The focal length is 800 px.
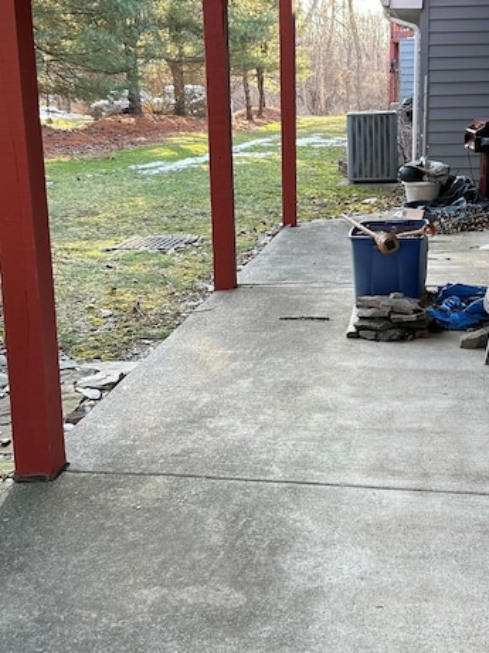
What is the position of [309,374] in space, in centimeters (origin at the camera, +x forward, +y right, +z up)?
(400, 33, -23)

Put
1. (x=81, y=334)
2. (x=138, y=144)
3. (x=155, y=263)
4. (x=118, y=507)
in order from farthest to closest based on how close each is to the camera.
1. (x=138, y=144)
2. (x=155, y=263)
3. (x=81, y=334)
4. (x=118, y=507)

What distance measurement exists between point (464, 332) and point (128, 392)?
6.33 feet

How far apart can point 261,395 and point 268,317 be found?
4.30 ft

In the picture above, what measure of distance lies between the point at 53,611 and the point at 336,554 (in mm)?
818

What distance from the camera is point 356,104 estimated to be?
28.3 m

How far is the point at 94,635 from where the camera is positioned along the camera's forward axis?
7.33ft

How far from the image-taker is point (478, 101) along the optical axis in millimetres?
9512

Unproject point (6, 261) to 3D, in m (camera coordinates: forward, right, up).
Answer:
(2.90, -0.83, 0.23)

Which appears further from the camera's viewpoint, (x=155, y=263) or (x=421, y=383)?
(x=155, y=263)

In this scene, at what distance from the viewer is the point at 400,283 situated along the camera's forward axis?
4753 millimetres

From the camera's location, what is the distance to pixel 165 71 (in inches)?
842

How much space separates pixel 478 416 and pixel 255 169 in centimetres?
1013

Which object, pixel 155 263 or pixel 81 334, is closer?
pixel 81 334

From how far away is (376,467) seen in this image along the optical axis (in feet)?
9.83

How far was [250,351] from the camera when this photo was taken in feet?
14.4

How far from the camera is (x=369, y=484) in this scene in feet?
9.44

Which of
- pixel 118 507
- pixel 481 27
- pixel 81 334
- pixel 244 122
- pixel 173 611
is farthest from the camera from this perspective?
pixel 244 122

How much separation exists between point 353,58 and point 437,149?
2008cm

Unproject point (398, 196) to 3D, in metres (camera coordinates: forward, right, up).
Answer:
(9.77, 1.94, 1.63)

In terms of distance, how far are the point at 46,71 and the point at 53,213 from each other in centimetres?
527

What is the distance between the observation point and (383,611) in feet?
7.30

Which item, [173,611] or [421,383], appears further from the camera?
[421,383]
